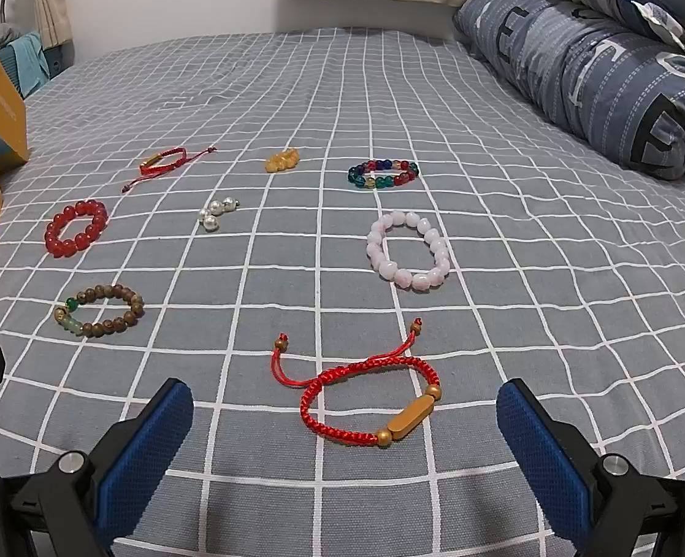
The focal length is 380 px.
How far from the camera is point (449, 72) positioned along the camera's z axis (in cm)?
83.2

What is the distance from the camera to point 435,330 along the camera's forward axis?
0.721ft

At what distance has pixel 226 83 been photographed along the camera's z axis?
29.12 inches

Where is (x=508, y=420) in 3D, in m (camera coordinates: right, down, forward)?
(0.051, 0.044, 0.102)

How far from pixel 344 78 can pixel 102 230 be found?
66.5 centimetres

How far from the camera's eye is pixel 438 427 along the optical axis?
16.5 centimetres

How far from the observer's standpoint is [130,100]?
69.3 cm

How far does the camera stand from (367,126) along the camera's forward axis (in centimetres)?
50.8

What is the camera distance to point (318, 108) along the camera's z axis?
1.938 ft

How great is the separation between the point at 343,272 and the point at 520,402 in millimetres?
174

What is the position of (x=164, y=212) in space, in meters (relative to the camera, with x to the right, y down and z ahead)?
(-0.158, -0.058, 0.305)

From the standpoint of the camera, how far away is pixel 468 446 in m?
0.16

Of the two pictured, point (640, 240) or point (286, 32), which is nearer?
point (640, 240)

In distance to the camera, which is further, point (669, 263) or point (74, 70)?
point (74, 70)

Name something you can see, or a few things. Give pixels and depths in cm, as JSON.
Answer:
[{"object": "grey checked bedsheet", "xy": [553, 277], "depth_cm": 25.8}]

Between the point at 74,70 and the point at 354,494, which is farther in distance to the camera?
the point at 74,70

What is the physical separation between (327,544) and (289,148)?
401 mm

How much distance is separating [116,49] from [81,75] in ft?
0.75
